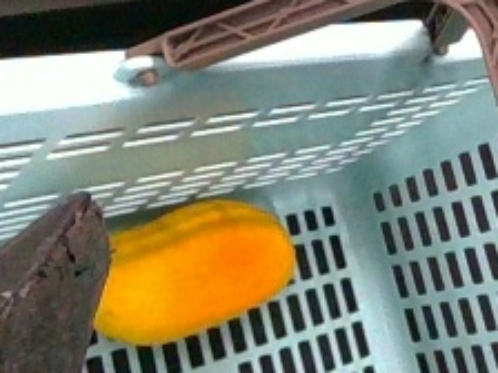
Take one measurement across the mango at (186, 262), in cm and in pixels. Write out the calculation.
Real size ≈ 6.2 cm
Edge pixels: (168, 212), (209, 327)
Size in the image = √((209 − 168)² + (327 − 212)²) = 122 px
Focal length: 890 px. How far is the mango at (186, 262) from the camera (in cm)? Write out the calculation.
Depth = focal length × real size / size in the image = 890 × 6.2 / 122 = 45.2 cm
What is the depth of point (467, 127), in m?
0.508
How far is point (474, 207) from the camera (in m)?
0.514
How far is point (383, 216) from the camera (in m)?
0.567
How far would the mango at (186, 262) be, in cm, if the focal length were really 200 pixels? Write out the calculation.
Depth = focal length × real size / size in the image = 200 × 6.2 / 122 = 10.2 cm
